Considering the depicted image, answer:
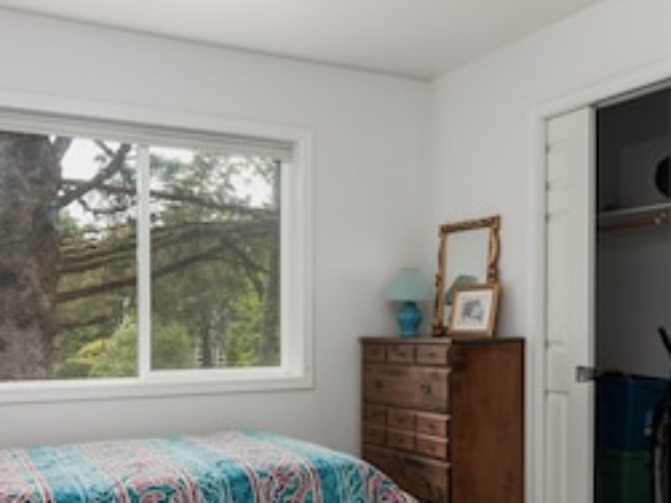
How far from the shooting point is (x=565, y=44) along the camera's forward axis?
3648mm

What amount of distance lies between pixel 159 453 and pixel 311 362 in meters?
1.17

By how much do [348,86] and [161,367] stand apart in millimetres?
1750

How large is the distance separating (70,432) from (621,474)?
2.98 metres

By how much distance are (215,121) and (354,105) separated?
2.60ft

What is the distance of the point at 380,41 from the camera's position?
12.8 feet

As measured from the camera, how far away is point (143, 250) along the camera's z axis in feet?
12.4

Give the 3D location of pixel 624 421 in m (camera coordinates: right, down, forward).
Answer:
(1.62, 0.96, 4.38)

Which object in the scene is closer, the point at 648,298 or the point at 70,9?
the point at 70,9

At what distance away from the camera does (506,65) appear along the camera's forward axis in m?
3.99

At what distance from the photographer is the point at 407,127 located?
4.44 m

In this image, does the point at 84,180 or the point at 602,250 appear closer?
the point at 84,180

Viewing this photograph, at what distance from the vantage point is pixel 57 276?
3.61 metres

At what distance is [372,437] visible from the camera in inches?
157

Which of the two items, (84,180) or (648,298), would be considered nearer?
(84,180)

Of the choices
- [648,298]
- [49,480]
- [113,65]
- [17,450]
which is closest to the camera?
[49,480]

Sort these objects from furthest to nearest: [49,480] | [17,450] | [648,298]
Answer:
[648,298]
[17,450]
[49,480]

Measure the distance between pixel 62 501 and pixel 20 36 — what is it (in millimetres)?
2099

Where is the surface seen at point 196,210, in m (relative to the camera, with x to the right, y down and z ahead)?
(-0.69, -0.19, 3.97)

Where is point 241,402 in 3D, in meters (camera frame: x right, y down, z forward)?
(-0.46, 0.75, 3.81)

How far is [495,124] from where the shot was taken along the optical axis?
4.03 meters

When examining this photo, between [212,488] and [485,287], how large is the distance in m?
1.87

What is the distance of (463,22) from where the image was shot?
3.69 metres
